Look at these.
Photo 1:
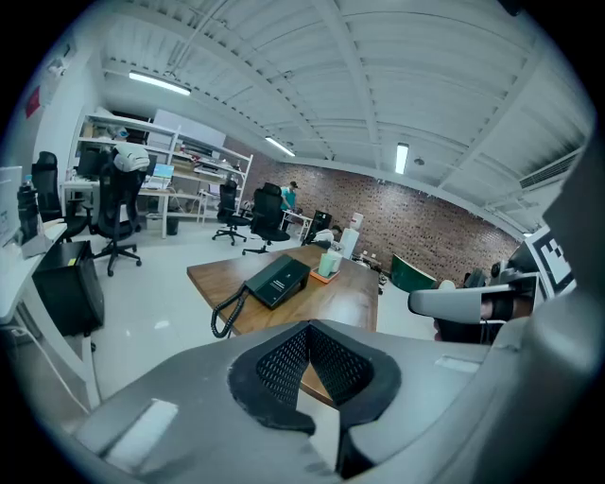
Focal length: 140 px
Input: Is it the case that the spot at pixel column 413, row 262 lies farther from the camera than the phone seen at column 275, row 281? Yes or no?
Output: Yes
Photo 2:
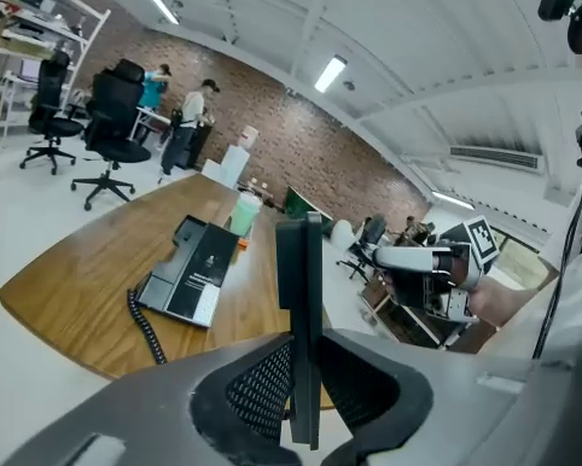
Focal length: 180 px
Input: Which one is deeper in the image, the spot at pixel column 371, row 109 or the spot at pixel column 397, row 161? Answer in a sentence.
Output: Measured from the camera, the farther of the spot at pixel column 397, row 161 and the spot at pixel column 371, row 109 is the spot at pixel column 397, row 161.
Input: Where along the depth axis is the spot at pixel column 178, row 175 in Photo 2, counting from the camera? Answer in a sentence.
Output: Seen from the camera, the spot at pixel column 178, row 175 in Photo 2 lies at a depth of 2.66 meters.
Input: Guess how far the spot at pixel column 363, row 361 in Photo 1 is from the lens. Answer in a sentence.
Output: The distance from the camera to the spot at pixel column 363, row 361 in Photo 1 comes out to 0.06 meters.
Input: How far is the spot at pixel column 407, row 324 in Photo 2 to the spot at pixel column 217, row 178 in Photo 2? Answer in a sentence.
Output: The direct distance between the spot at pixel column 407, row 324 in Photo 2 and the spot at pixel column 217, row 178 in Photo 2 works out to 3.52 meters.
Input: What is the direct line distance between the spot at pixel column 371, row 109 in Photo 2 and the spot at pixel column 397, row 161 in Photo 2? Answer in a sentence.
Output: From the spot at pixel column 371, row 109 in Photo 2 to the spot at pixel column 397, row 161 in Photo 2 it is 1.44 meters.
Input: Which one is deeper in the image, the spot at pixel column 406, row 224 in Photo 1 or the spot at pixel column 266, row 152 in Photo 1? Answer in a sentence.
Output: Between the spot at pixel column 406, row 224 in Photo 1 and the spot at pixel column 266, row 152 in Photo 1, the one that lies farther from the camera is the spot at pixel column 266, row 152 in Photo 1.
